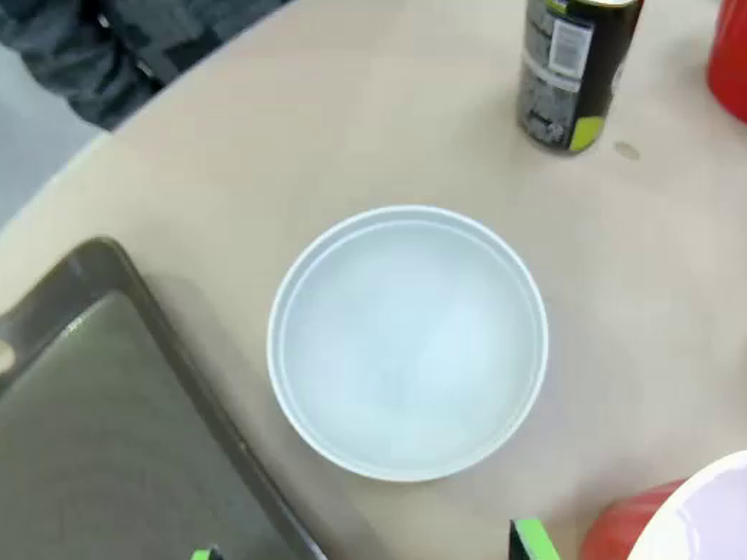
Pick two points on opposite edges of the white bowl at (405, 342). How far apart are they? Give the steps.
Actual size ≈ 13.0 cm
Opposite edges: (408, 205), (408, 481)
Size in the image = 481 - 205 = 276 px
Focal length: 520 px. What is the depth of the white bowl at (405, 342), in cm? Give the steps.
Distance from the camera = focal length × actual size / size in the image = 520 × 13.0 / 276 = 24.5 cm
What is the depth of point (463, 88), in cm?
27.8
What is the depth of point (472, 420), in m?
0.242
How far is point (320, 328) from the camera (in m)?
0.253
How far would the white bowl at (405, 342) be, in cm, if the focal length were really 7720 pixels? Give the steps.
Distance from the camera = focal length × actual size / size in the image = 7720 × 13.0 / 276 = 363.6 cm
